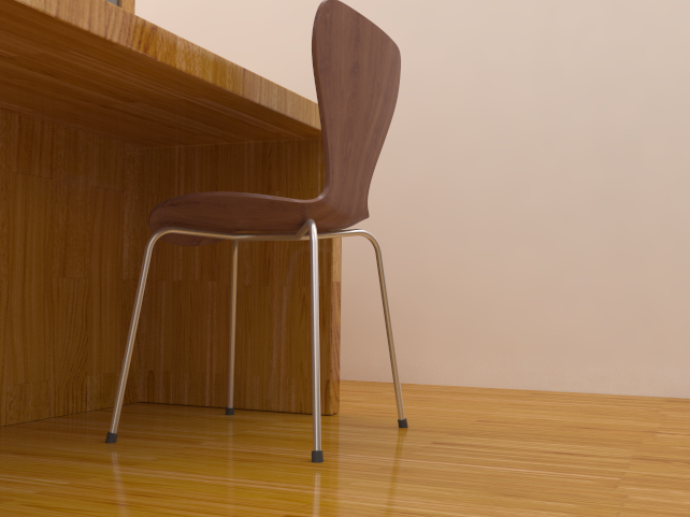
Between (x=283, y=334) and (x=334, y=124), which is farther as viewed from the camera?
(x=283, y=334)

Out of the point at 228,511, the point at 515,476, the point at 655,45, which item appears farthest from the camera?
the point at 655,45

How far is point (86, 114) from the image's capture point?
169cm

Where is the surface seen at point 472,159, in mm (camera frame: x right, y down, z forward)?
(340, -265, 2593)

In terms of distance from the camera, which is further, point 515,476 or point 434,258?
point 434,258

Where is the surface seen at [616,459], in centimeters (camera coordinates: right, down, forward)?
(41, 30, 145)

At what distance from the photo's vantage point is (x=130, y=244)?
202cm

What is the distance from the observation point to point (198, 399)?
6.56 ft

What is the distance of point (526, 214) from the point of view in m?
2.54

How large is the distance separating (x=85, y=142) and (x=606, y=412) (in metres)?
1.22

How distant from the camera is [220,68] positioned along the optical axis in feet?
4.82

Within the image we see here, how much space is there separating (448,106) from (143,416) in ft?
4.16

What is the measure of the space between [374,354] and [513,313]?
0.40m

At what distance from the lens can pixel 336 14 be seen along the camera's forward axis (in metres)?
1.45

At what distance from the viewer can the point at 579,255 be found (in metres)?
2.48

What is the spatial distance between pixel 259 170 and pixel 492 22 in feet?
3.13

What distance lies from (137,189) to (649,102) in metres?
1.29

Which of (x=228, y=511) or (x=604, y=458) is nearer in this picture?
(x=228, y=511)

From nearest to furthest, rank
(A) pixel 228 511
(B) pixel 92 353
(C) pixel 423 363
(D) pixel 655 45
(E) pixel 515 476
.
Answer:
1. (A) pixel 228 511
2. (E) pixel 515 476
3. (B) pixel 92 353
4. (D) pixel 655 45
5. (C) pixel 423 363

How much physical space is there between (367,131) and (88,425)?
2.36ft

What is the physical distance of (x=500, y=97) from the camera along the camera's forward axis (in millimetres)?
2574

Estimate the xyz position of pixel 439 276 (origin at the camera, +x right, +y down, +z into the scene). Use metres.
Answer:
(0.25, 0.05, 2.61)

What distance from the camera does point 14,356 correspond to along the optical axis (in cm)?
168
